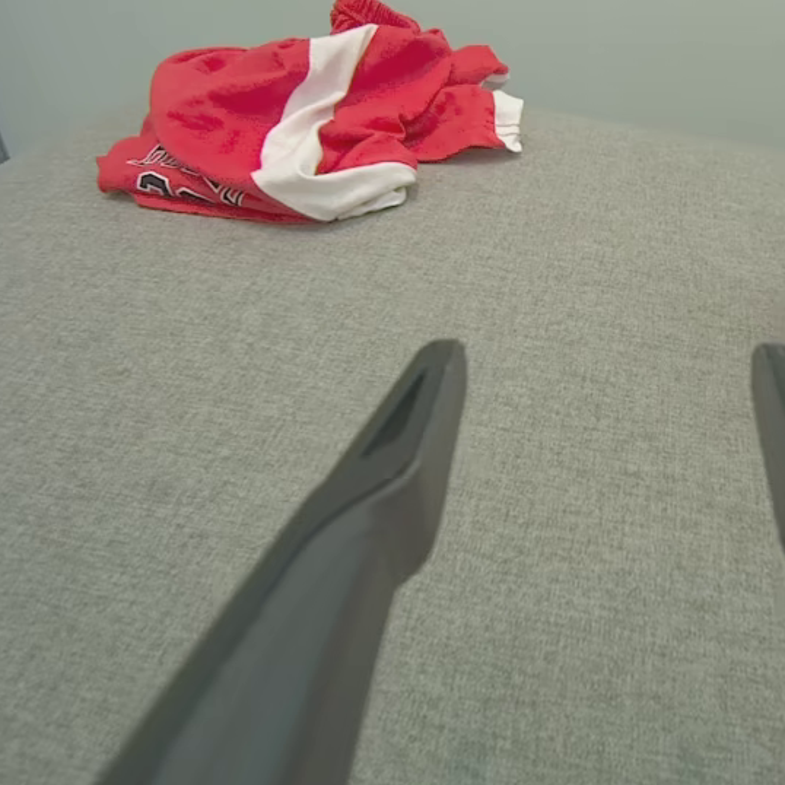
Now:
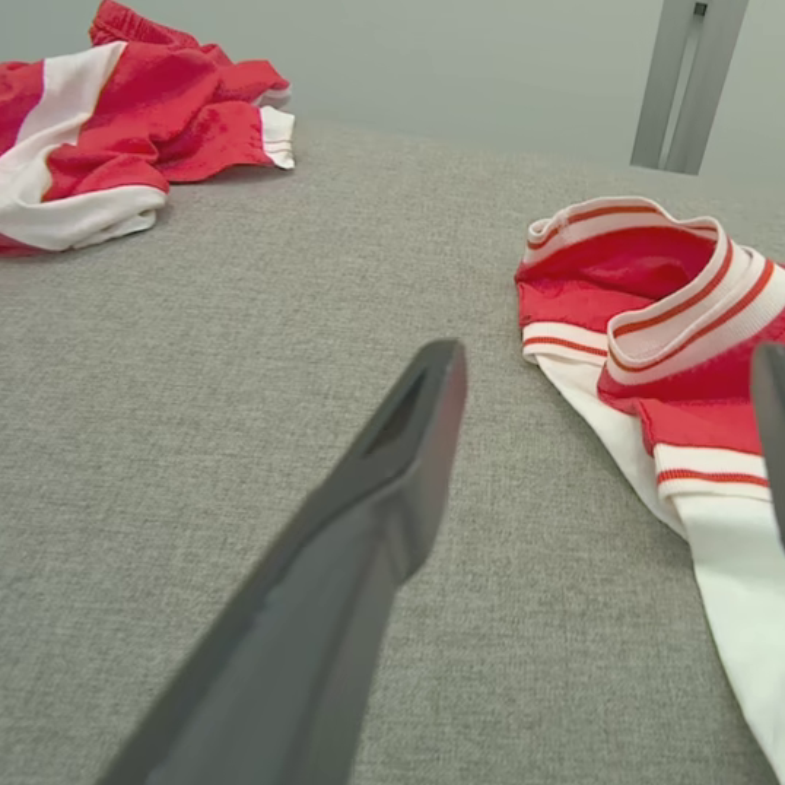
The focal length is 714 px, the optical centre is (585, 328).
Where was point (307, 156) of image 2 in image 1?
[529, 141]
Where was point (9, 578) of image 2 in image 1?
hidden
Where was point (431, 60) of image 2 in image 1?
[614, 48]
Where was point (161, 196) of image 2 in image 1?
[412, 173]
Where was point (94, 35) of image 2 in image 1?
[335, 18]
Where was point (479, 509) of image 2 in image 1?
[747, 507]
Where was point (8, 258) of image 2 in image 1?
[281, 226]
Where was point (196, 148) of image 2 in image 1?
[432, 128]
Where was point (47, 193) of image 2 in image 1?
[319, 166]
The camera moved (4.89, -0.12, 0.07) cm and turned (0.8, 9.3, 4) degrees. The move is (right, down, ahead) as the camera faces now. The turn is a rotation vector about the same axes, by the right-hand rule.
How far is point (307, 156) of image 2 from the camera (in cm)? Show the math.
Same point in image 1: (529, 141)
Lens distortion: small
With the camera's turn undone = (529, 141) rotated by (-0.8, -9.3, -4) degrees = (397, 155)
Shift in x = 397 - 307 = 90 px
Pixels from centre = 397 - 585 = -188 px
Depth = (focal length · move right - pixels from centre · move ahead) / shift = (714 · 4.89 - (-188) · 0.07) / 90 = (3491.46 - (-13.16)) / 90 = 3504.62 / 90 = 38.9 cm
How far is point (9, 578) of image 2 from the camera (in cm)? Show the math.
Same point in image 1: hidden, so can't triangulate
Depth by eye ≈ 17.5 cm
